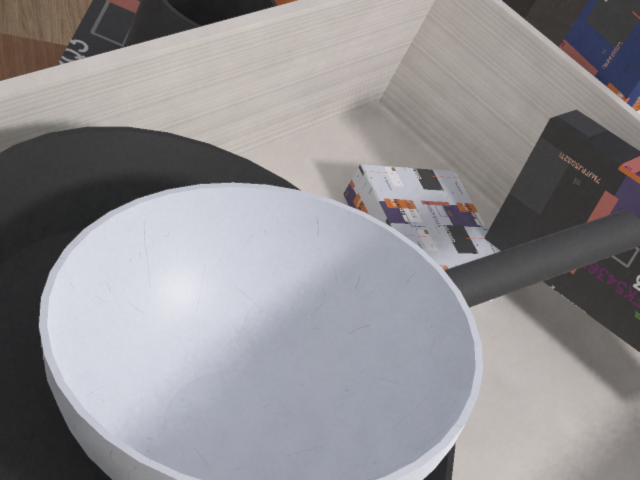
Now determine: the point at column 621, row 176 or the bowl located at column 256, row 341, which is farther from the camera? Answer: the point at column 621, row 176
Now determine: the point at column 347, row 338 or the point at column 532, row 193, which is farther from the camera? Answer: the point at column 532, row 193
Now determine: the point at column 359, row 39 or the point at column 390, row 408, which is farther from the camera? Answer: the point at column 359, row 39
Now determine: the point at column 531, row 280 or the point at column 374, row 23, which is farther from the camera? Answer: the point at column 374, row 23
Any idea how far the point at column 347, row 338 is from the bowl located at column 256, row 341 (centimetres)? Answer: 4.1cm
